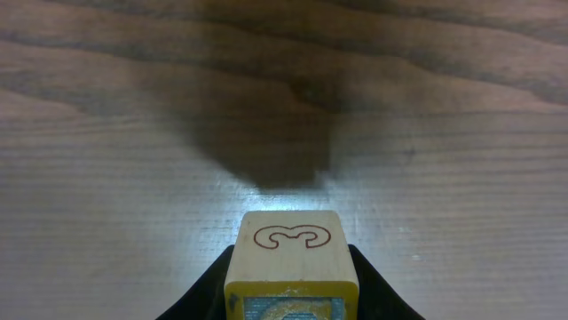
- the point at (411, 205) depth from viewpoint: 12.4 centimetres
- distance from camera to the point at (295, 180): 11.9 centimetres
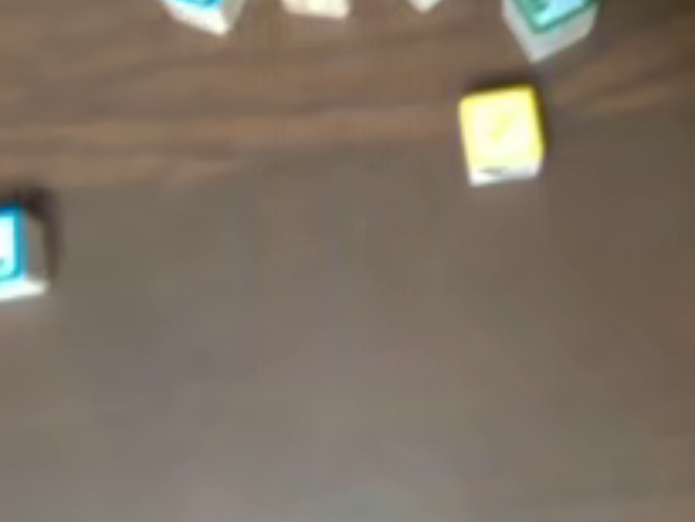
- the point at (96, 479) depth from viewpoint: 47.3 centimetres
- distance from camera to the point at (249, 479): 46.5 centimetres
